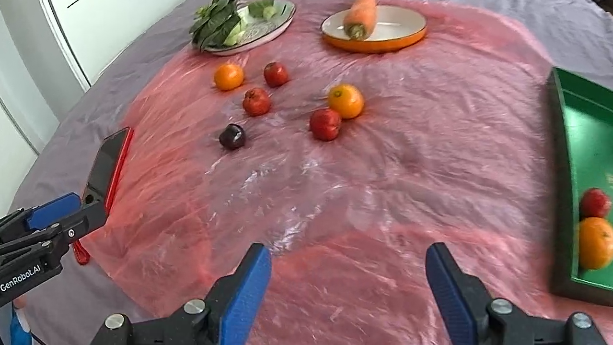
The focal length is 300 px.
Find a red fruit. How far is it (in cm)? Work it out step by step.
Pixel: (326, 123)
Opposite edges: (309, 124), (341, 124)
Size in the image = 341 - 309 = 32 px
Actual size ≈ 3.1 cm
Depth = focal length * actual size / size in the image = 300 * 3.1 / 32 = 29.1 cm
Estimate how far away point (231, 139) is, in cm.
29.3
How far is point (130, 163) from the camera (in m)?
0.303
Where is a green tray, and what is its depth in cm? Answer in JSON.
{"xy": [595, 144], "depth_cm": 26.3}
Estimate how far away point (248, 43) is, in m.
0.431
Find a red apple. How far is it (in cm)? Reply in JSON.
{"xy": [275, 73], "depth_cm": 35.3}
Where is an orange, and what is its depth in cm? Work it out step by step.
Pixel: (344, 99)
Opposite edges: (332, 88), (360, 112)
Size in the image = sqrt((360 - 332)^2 + (112 - 88)^2) = 37 px
Actual size ≈ 3.9 cm
Depth = focal length * actual size / size in the image = 300 * 3.9 / 37 = 31.6 cm
